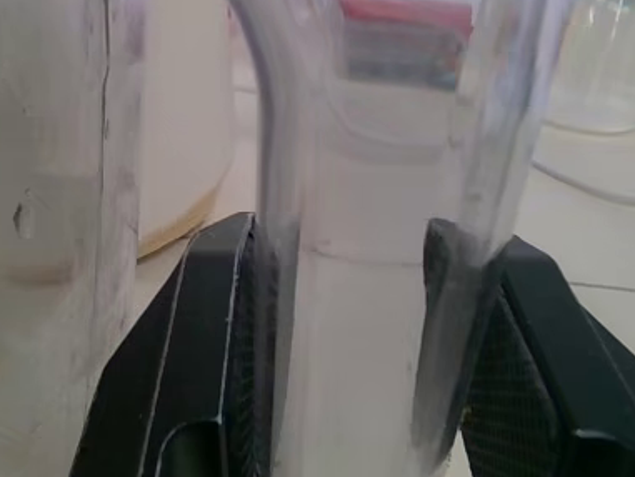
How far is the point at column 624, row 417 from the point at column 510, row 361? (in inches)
They're about 0.4 inches apart.
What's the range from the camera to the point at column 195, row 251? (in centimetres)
7.5 centimetres, roughly.
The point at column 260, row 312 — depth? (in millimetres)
It's about 75 millimetres away.
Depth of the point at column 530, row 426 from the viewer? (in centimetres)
It's roughly 6.7 centimetres from the lens.
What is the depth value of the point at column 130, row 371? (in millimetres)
It's 63 millimetres away.
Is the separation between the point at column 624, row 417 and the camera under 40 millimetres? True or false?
False.
